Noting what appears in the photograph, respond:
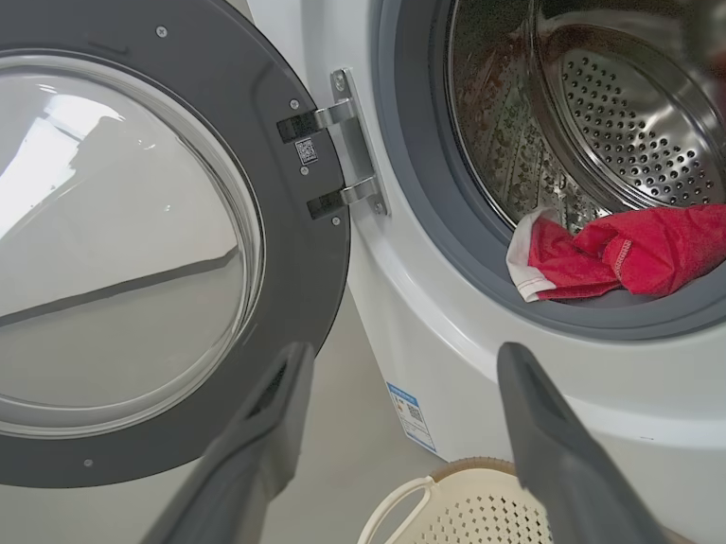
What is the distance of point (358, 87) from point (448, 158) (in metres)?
0.100

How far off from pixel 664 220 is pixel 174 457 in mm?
460

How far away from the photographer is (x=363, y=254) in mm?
504

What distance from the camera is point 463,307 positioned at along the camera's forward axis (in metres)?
0.436

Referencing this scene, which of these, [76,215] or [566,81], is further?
[566,81]

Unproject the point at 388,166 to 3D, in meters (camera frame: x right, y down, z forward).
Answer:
(0.024, -0.096, 0.422)

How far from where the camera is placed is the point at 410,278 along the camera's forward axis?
0.474 metres

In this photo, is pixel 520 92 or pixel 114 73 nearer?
pixel 114 73

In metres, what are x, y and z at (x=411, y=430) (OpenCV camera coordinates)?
(0.069, 0.224, 0.645)

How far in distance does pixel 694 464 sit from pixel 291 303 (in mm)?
339

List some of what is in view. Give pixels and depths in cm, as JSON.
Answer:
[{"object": "drum", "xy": [636, 129], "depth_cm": 51.9}]

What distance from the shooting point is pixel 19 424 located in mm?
378

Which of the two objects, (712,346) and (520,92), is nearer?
(712,346)

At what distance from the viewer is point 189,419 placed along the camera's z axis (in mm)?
434

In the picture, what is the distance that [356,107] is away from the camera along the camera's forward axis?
0.412 meters

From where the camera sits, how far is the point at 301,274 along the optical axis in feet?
1.437

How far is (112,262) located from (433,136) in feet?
0.933

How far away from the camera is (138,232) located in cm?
37.2
